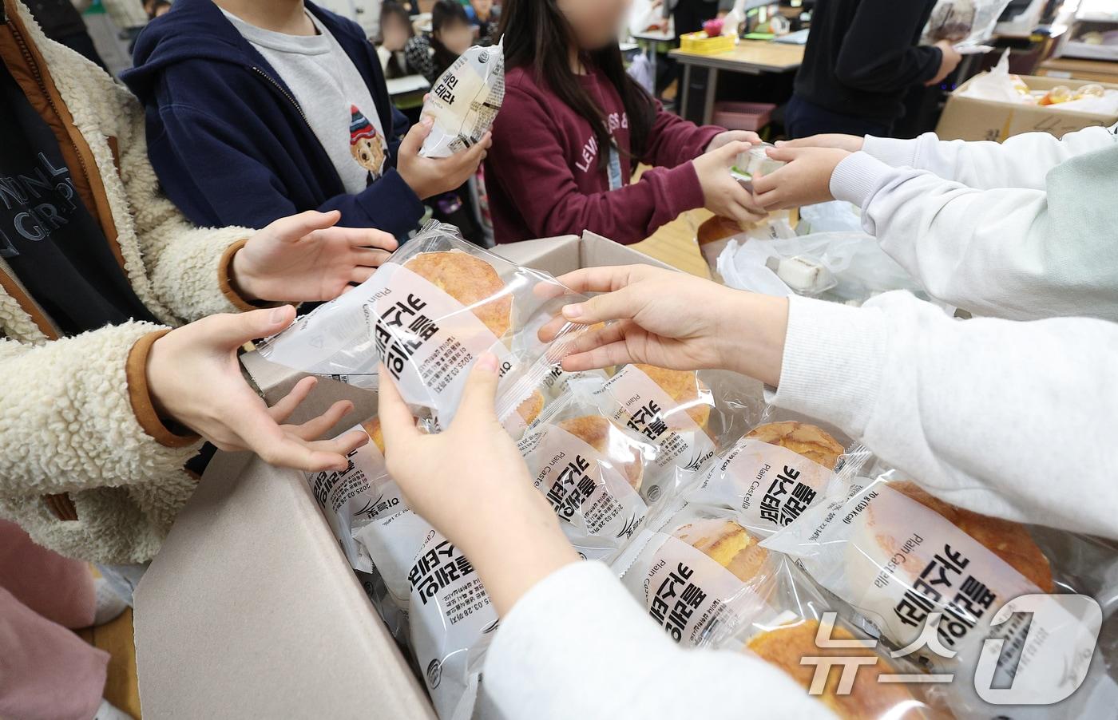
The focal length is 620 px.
Work out how long the clear plastic wrapper @ (434, 328) is.
Answer:
approx. 19.3 cm
i need the depth for the white plastic bag @ (814, 267)
Answer:
approx. 55.2 cm
Measure the clear plastic wrapper @ (434, 328) to the white plastic bag @ (814, 267), straight line.
Answer:
approx. 36.4 cm
Do you know how wide the clear plastic wrapper @ (434, 328) is?
Answer:
approx. 12.6 cm
Where along the depth axis is the clear plastic wrapper @ (434, 328), counting from the camera?
Answer:
approx. 35.4 cm
